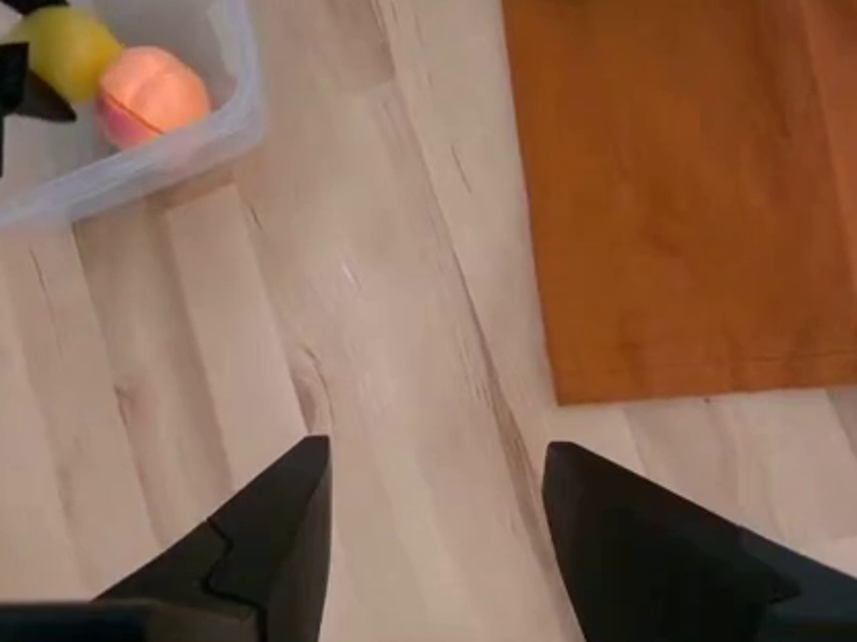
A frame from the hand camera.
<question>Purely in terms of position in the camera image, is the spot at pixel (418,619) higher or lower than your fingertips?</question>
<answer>Lower</answer>
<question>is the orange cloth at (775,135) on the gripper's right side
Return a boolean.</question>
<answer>True</answer>
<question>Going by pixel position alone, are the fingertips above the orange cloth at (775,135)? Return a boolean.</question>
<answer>False</answer>
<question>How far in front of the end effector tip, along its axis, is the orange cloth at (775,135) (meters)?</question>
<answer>0.197</answer>
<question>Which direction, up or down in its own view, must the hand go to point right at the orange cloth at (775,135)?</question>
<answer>up</answer>
